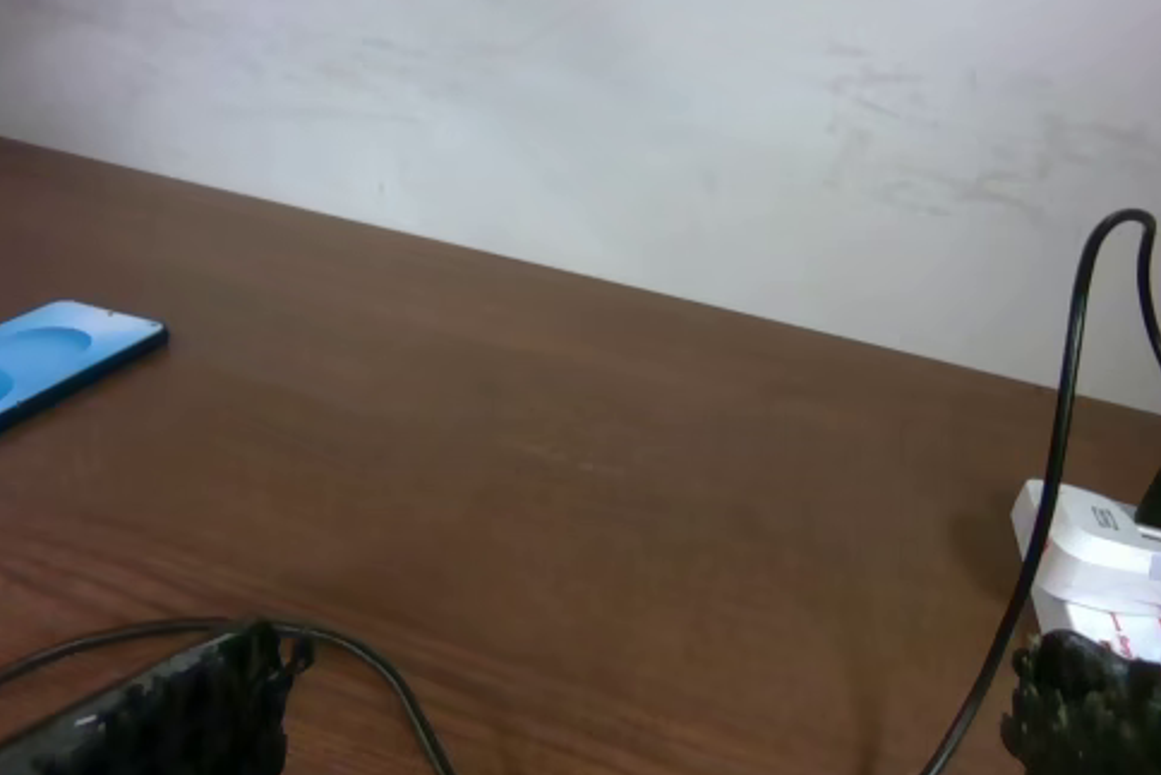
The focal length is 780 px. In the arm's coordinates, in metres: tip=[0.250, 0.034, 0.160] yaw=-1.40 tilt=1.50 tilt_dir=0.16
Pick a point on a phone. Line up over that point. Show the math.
Phone: at (5, 370)
Going straight down, the gripper lands: below the image
Error right in the image ≈ -0.312 m
Error up in the image ≈ 0.273 m
Image right, in the arm's axes = (cos(yaw), sin(yaw)) = (cos(-1.40), sin(-1.40)) = (0.170, -0.985)
Image up, in the arm's axes = (-sin(yaw), cos(yaw)) = (0.985, 0.170)
Move = error right × image right + error up × image up = -0.312 × (0.170, -0.985) + 0.273 × (0.985, 0.170) = (0.216, 0.354) m
New position = tip + move = (0.250, 0.034) + (0.216, 0.354) = (0.466, 0.388) m
Length of the move = √(0.216² + 0.354²) = 0.415 m
Lined up before moving (within 0.02 m)? 0.415 ≥ 0.02, so no
